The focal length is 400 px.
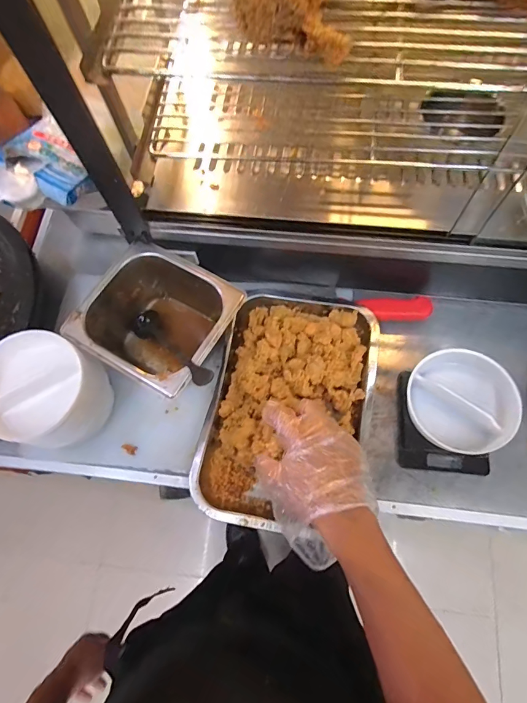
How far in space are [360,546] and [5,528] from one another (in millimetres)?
2148

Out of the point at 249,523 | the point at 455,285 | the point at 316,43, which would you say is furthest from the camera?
the point at 455,285

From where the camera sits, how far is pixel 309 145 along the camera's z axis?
54.2 cm

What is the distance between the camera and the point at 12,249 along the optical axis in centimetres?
56.5

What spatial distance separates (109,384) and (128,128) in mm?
312

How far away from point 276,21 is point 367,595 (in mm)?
475

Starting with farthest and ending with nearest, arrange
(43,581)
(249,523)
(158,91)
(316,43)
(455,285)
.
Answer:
1. (43,581)
2. (455,285)
3. (158,91)
4. (249,523)
5. (316,43)

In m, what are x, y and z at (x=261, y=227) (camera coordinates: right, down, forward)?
(-0.002, -0.166, 0.527)

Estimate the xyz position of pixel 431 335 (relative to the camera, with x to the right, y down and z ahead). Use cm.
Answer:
(23.5, -2.2, 55.3)

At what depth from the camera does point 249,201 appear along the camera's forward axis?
1.711 feet

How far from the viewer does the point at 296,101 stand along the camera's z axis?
57.7 cm

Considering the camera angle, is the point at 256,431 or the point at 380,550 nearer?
the point at 380,550

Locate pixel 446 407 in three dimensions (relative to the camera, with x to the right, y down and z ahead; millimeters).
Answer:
(232, 71, 502)

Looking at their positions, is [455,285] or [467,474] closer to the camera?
[467,474]

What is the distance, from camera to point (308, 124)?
0.561 m

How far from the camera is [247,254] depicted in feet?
1.912

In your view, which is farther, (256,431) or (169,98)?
(169,98)

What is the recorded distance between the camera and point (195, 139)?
1.832 feet

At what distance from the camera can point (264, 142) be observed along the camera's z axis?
553 millimetres

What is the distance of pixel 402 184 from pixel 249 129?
0.230 m

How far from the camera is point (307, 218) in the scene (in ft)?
1.713

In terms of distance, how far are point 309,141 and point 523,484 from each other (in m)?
0.521

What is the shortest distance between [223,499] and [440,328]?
0.370 meters
